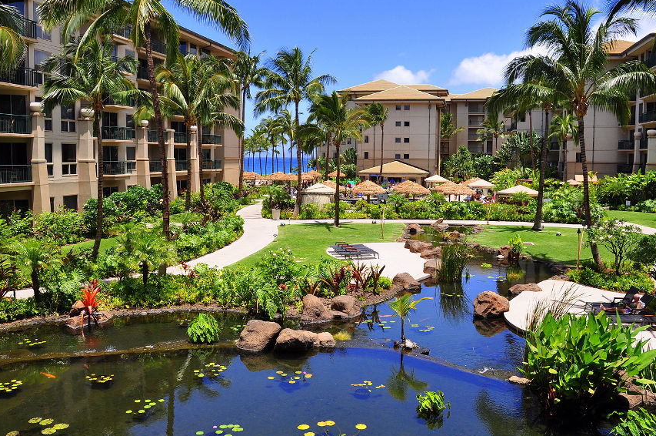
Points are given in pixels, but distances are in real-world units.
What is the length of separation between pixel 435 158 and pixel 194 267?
5385cm

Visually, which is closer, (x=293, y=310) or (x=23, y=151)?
(x=293, y=310)

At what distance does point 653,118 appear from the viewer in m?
44.8

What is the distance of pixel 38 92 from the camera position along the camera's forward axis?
3003cm

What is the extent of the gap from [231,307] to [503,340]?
8109mm

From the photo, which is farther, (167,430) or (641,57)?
(641,57)

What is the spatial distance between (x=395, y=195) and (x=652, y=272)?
993 inches

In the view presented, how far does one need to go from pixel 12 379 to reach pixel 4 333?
3.27 m

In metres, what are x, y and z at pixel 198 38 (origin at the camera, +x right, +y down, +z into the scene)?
(-12.21, -16.90, 49.21)

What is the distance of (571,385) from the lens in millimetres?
9282

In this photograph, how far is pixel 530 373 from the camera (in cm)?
1017

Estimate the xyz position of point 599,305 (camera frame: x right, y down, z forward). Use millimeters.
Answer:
(7650, 2458, 14645)

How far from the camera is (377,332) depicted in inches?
575

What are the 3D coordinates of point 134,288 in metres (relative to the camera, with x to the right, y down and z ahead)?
(-6.08, 2.21, 16.60)

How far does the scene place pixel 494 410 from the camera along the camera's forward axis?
9973mm

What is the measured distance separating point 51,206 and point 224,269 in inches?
742

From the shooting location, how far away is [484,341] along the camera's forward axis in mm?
13628

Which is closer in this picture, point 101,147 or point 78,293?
point 78,293

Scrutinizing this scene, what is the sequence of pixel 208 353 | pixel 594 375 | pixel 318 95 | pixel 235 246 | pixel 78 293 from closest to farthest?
pixel 594 375 < pixel 208 353 < pixel 78 293 < pixel 235 246 < pixel 318 95

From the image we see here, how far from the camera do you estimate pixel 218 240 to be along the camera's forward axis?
82.1 feet

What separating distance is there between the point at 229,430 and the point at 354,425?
2.21m

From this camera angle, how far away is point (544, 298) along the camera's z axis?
639 inches

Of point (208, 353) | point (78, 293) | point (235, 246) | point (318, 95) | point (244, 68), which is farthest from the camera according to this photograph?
point (244, 68)
